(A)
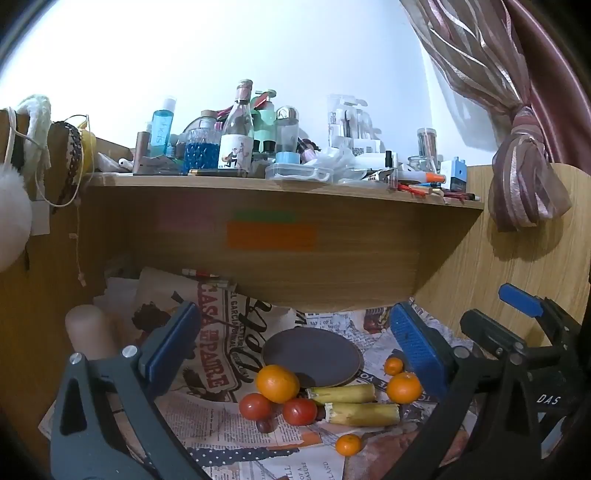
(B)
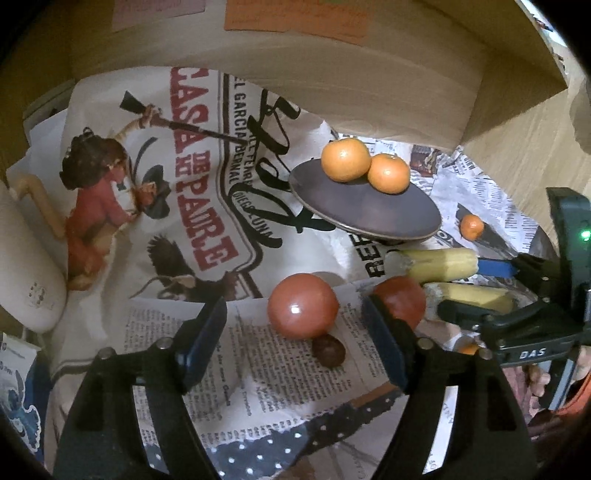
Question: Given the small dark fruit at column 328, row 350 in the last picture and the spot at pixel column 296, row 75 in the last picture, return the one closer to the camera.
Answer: small dark fruit at column 328, row 350 in the last picture

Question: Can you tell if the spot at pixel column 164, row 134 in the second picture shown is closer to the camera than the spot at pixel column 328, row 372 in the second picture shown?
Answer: Nope

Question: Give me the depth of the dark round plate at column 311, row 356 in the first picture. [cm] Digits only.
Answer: 42.8

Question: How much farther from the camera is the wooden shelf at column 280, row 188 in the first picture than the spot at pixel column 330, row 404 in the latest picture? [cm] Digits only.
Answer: 17.8

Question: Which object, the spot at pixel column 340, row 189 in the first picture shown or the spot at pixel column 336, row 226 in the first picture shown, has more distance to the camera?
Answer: spot at pixel column 336, row 226 in the first picture shown

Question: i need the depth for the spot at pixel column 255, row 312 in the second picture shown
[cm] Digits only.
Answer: 16.5

